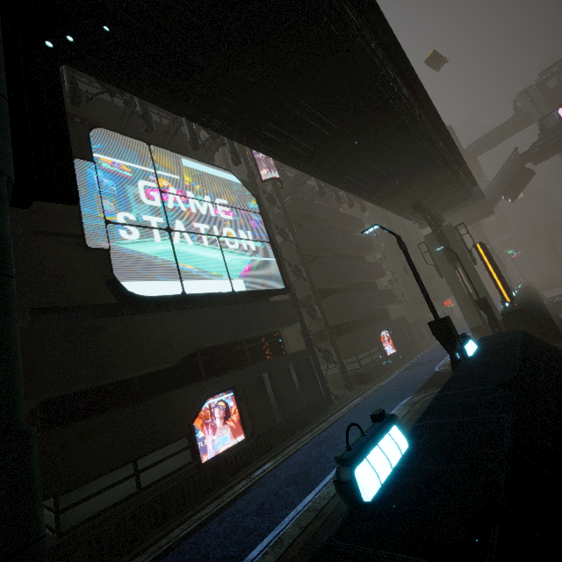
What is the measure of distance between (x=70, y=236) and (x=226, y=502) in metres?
11.0

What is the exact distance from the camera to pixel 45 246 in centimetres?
912

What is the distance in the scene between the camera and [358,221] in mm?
30672

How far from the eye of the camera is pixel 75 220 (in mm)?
10516

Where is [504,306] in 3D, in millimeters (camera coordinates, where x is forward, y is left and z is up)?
(17328, -13781, -1597)

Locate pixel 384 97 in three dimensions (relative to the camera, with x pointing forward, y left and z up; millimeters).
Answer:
(10320, -3789, 6757)

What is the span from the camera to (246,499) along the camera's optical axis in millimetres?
8227

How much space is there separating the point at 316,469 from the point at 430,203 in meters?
21.2

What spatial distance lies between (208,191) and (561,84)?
216 feet

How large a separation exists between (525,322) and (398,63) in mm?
13812

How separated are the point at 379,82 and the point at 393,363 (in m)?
19.6

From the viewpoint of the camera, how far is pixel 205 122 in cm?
984

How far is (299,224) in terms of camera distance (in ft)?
79.3

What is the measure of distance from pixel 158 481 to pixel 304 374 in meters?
8.07

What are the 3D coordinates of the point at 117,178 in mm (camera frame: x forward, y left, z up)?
(11656, 6793, 4244)

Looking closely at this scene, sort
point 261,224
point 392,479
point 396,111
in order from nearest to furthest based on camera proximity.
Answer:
1. point 392,479
2. point 396,111
3. point 261,224

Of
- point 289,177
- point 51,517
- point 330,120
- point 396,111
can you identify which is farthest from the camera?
point 289,177

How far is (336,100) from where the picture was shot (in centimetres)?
977

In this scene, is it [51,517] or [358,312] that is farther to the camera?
[358,312]

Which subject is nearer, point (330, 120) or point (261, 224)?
point (330, 120)

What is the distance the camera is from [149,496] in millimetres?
8367

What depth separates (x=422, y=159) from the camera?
15477 millimetres

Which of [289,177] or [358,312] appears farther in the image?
[289,177]
